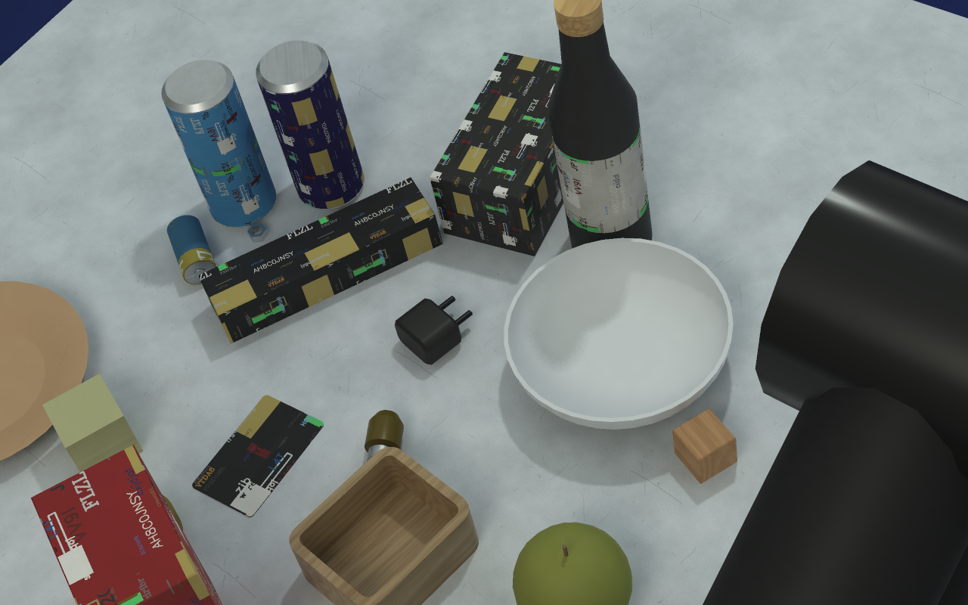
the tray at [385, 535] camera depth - 112 centimetres
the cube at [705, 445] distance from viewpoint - 109 centimetres
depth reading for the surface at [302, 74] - 121 centimetres
